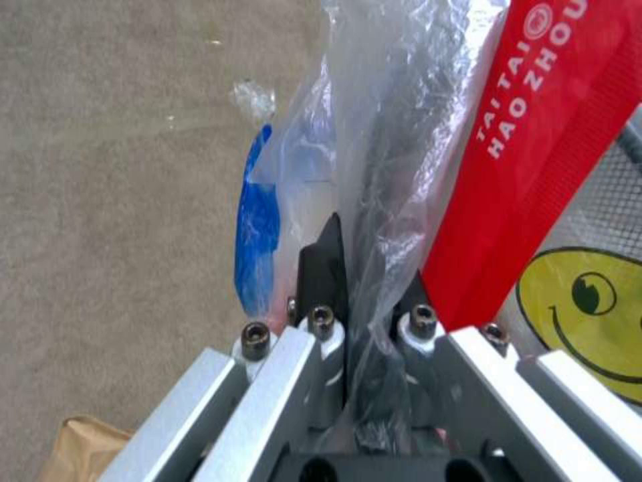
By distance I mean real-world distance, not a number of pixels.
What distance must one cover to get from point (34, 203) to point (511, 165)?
2.114 ft

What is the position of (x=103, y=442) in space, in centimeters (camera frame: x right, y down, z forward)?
(-24.7, 17.4, 36.4)

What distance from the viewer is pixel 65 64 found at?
0.61 metres

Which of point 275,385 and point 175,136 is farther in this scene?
point 175,136

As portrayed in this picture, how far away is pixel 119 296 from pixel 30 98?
321 mm

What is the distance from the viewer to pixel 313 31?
99.0cm

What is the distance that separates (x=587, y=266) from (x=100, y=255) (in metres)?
0.59

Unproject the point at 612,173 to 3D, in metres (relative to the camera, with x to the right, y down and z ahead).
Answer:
(0.147, -0.025, 0.163)

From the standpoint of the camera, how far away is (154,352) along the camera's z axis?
484mm

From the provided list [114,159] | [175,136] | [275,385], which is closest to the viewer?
[275,385]

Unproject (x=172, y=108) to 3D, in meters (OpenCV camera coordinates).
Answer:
(-0.308, -0.201, 0.671)

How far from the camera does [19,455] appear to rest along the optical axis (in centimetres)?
38.4

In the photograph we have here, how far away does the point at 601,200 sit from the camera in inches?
6.53

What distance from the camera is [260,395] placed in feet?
0.22

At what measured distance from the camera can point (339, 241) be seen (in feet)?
0.36

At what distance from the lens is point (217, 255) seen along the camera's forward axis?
58.7 cm

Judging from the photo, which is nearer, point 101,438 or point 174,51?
point 101,438

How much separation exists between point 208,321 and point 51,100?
41.2cm

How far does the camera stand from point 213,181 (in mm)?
644

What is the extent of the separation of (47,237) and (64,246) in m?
0.03

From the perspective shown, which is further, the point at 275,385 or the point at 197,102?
the point at 197,102

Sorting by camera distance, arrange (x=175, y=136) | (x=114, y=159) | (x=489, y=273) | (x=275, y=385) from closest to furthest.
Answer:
(x=275, y=385), (x=489, y=273), (x=114, y=159), (x=175, y=136)

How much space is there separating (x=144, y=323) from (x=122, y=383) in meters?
0.07
